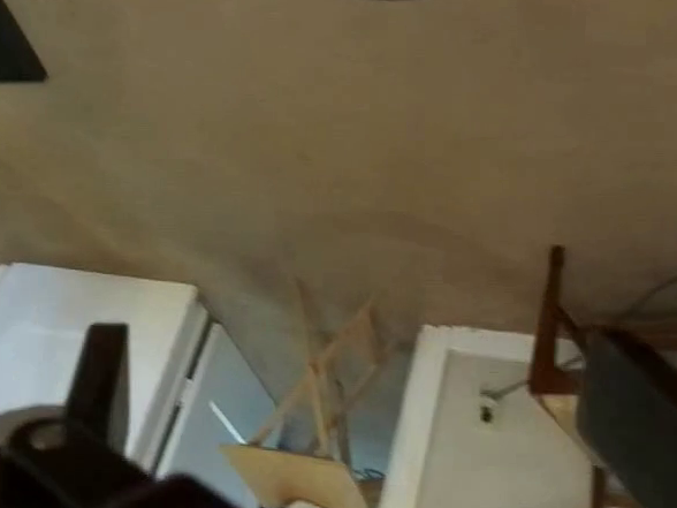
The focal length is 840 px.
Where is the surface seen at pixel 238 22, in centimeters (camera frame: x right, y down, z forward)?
(-22.7, -52.6, 191.2)

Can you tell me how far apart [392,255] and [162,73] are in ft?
2.970

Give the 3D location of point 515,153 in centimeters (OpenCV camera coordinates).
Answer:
(40.4, -23.5, 208.8)

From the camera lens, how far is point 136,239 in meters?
2.942

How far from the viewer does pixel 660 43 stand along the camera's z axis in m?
1.727

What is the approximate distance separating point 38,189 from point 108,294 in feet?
2.021

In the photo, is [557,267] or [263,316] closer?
[557,267]

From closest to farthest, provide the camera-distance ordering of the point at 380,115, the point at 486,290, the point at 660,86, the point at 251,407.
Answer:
the point at 660,86
the point at 380,115
the point at 486,290
the point at 251,407

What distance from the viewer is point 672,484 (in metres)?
0.140

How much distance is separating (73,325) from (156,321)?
353mm

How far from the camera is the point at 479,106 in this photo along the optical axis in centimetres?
197.8

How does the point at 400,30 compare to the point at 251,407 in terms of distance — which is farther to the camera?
the point at 251,407

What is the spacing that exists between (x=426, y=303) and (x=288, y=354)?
0.858 meters

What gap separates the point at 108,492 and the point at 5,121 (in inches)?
104.20

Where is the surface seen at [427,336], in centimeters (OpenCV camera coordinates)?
(29.2, 28.2, 296.2)

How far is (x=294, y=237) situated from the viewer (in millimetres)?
2674

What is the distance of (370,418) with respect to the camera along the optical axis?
11.050 ft

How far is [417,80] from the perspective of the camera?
1.947m

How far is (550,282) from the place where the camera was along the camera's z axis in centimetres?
234.7

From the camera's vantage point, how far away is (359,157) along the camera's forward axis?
7.331 ft

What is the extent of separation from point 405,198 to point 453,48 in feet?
1.899

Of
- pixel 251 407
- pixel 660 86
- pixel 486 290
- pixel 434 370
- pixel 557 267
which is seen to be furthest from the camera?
pixel 251 407

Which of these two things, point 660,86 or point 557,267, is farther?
point 557,267
